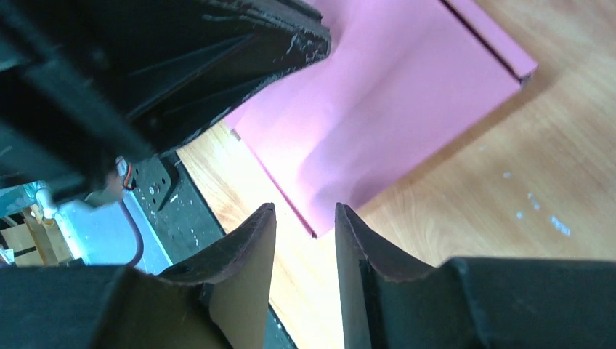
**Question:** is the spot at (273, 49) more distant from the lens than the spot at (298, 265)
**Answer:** nope

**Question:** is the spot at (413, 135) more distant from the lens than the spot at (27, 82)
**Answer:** yep

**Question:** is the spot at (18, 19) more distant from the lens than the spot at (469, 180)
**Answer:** nope

